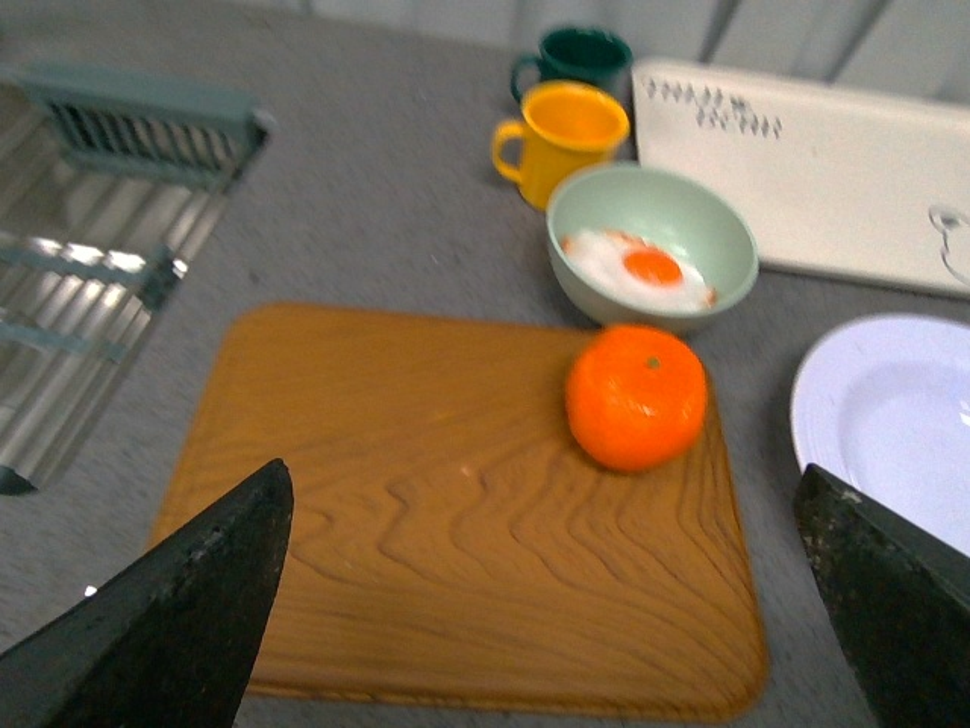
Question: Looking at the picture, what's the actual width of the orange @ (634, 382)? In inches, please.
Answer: 2.8 in

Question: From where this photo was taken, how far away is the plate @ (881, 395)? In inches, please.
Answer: 14.8 in

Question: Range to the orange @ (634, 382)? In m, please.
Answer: 0.296 m

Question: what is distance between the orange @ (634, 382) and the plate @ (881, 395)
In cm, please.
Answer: 19.3 cm

